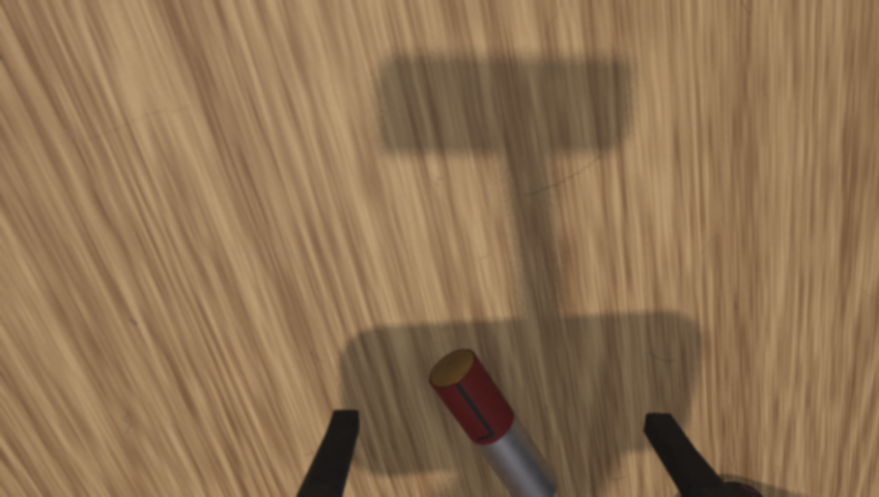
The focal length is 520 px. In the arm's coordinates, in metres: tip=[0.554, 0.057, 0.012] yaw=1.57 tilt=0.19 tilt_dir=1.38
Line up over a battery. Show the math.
Battery: at (492, 425)
Spot straight below the gripper: (489, 395)
Gap right in the picture ≈ 0.001 m
Gap up in the picture ≈ -0.010 m
Picture right, in the arm's axes = (cos(yaw), sin(yaw)) = (cos(1.57), sin(1.57)) = (0.001, 1.000)
Picture up, in the arm's axes = (-sin(yaw), cos(yaw)) = (-1.000, 0.001)
Move = gap right × picture right + gap up × picture up = 0.001 × (0.001, 1.000) + (-0.010) × (-1.000, 0.001) = (0.010, 0.001) m
Target = tip + move = (0.554, 0.057) + (0.010, 0.001) = (0.564, 0.058) m
Distance to move = √(0.010² + 0.001²) = 0.010 m
Lined up already (within 0.02 m)? 0.010 < 0.02, so yes
